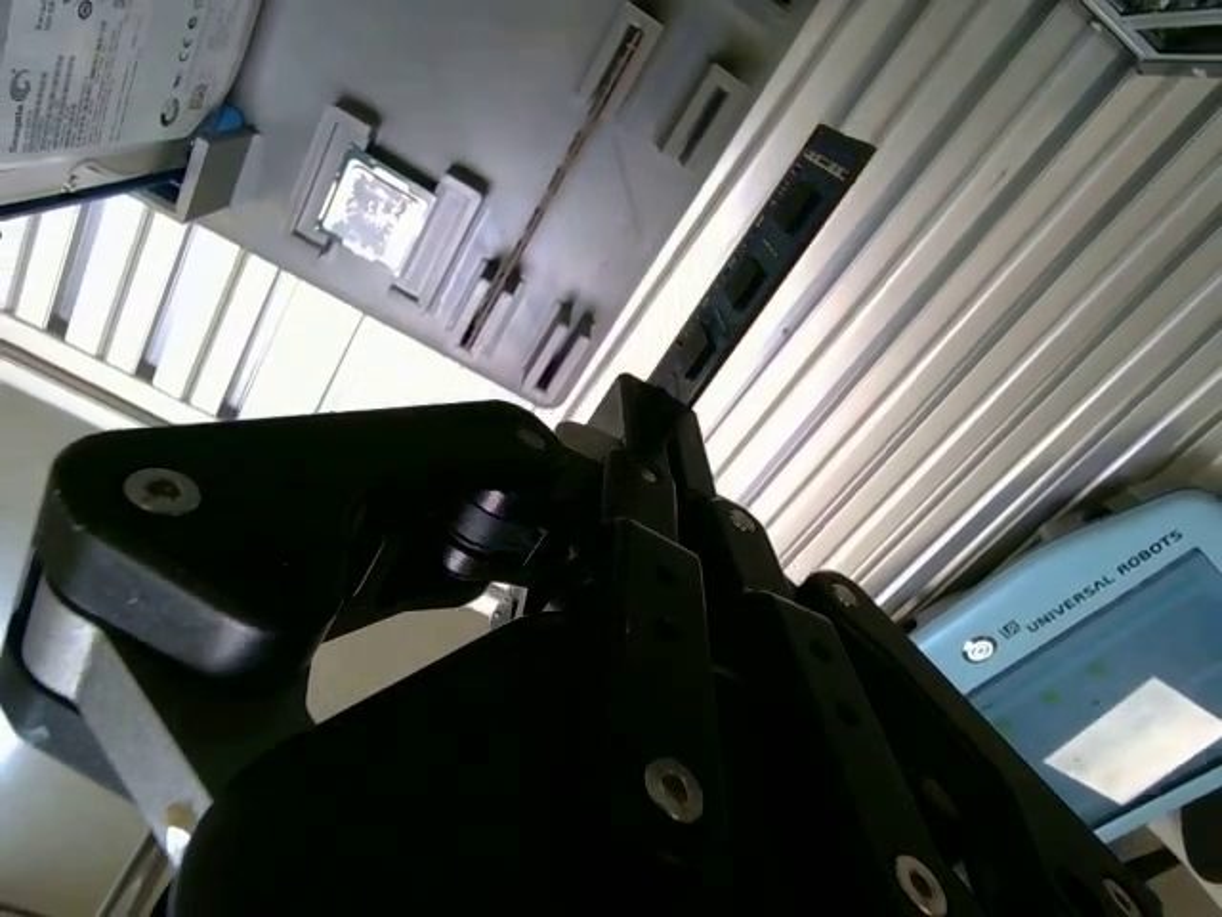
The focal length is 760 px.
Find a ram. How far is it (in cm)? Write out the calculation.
Pixel: (764, 251)
Opposite edges: (674, 394), (846, 137)
Span in pixels = √((846 - 674)² + (394 - 137)²) = 309 px
True span ≈ 5.7 cm
Distance = focal length × true span / span in pixels = 760 × 5.7 / 309 = 14.0 cm
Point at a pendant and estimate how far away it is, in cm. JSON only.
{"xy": [1108, 669], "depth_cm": 38.6}
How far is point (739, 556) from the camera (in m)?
0.112
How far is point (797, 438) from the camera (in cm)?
36.2
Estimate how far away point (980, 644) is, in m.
0.373
